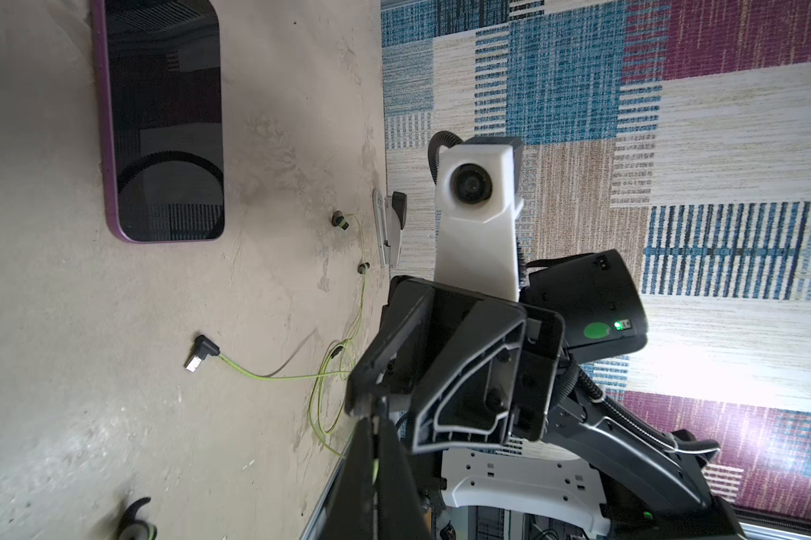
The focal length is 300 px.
forward distance from the fingertips along the gripper's axis to the purple-edged phone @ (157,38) ... 14.3 centimetres.
the purple-edged phone L-R distance from jaws ... Left: 12.6 centimetres.
Hand cam up/down from the tool axis for the purple-edged phone ... Up.
